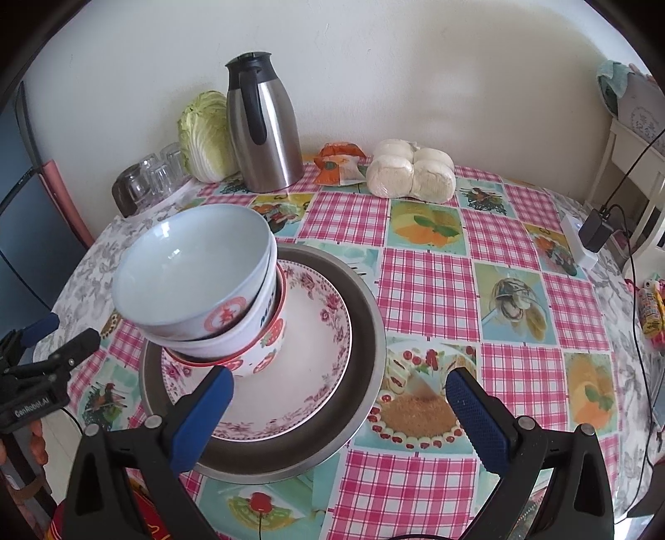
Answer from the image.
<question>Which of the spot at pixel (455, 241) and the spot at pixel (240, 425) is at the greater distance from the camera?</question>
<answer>the spot at pixel (455, 241)</answer>
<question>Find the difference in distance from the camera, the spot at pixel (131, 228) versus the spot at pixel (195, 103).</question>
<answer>12 cm</answer>
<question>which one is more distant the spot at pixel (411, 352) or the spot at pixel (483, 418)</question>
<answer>the spot at pixel (411, 352)</answer>
